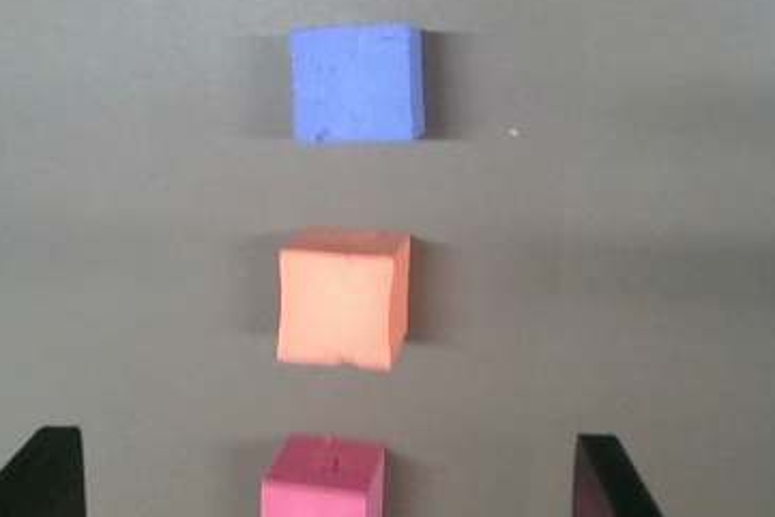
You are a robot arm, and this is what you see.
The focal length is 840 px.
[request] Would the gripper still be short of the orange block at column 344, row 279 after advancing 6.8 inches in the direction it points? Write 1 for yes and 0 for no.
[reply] 1
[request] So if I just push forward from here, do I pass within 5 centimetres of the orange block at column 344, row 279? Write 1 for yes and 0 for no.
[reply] 1
